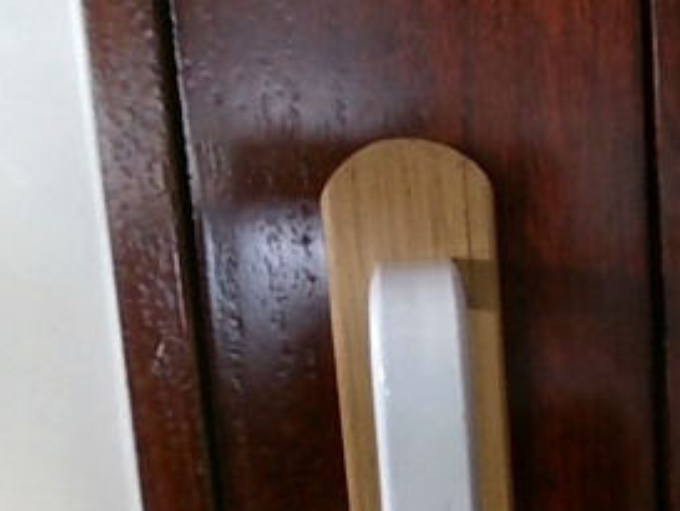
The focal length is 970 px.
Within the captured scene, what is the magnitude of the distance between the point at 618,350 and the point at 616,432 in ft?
0.050

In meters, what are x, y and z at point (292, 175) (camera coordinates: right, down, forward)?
(-0.008, -0.013, 0.171)

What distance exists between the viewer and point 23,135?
6.88 inches

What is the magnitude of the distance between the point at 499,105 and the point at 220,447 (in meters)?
0.078

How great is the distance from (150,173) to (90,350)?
33mm

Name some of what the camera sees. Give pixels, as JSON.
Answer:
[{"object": "wood strip", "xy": [501, 489]}]

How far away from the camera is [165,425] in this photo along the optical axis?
17.5cm

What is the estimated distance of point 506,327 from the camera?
168mm

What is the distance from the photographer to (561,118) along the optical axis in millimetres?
164

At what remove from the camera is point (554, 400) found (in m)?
0.168

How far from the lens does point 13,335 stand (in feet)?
0.585

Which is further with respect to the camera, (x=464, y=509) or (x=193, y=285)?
(x=193, y=285)

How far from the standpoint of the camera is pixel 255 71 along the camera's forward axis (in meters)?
0.169

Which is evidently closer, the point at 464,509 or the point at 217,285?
the point at 464,509

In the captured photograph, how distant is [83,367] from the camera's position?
178 mm

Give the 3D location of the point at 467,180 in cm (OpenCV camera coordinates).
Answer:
(2.2, -1.2, 16.4)

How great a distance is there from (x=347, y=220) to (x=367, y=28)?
0.032m
